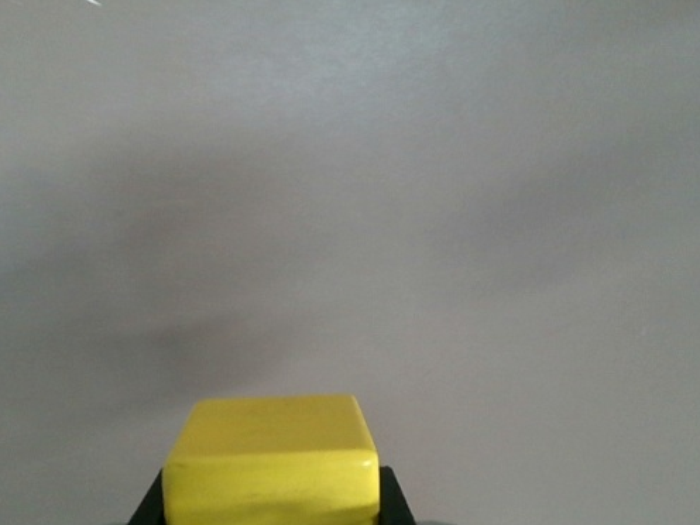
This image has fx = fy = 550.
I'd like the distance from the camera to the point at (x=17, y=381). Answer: 30.9 centimetres
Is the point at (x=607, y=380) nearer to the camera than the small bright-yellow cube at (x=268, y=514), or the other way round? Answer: the small bright-yellow cube at (x=268, y=514)
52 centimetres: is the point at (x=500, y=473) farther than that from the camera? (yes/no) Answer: no
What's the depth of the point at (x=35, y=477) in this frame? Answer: 32.6 centimetres
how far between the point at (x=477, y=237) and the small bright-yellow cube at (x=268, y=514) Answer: 24.8 centimetres
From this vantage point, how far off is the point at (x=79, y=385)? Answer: 31.7 centimetres
